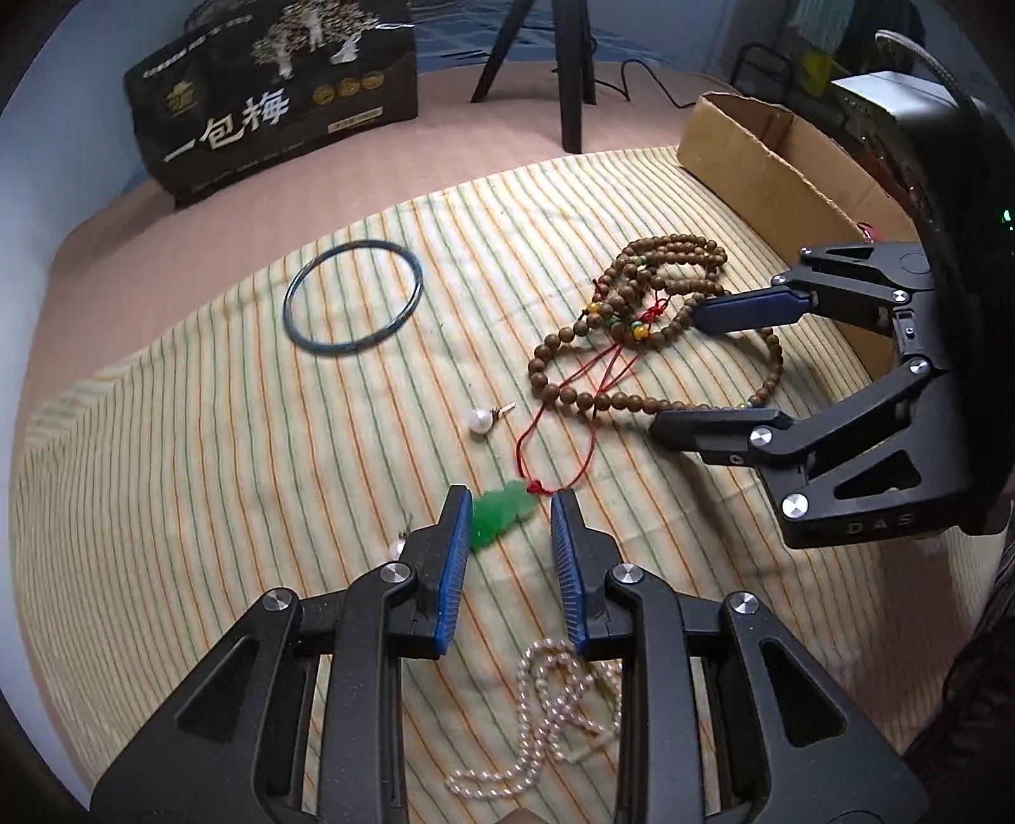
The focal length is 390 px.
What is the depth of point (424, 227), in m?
0.19
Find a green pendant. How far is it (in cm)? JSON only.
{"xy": [498, 510], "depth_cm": 13.0}
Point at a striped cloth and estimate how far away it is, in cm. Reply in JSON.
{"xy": [227, 464], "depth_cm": 12.9}
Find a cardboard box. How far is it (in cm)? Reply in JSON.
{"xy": [798, 190], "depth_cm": 15.2}
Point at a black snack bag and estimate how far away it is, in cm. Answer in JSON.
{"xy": [343, 84], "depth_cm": 20.5}
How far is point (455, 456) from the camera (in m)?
0.14
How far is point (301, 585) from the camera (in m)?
0.11
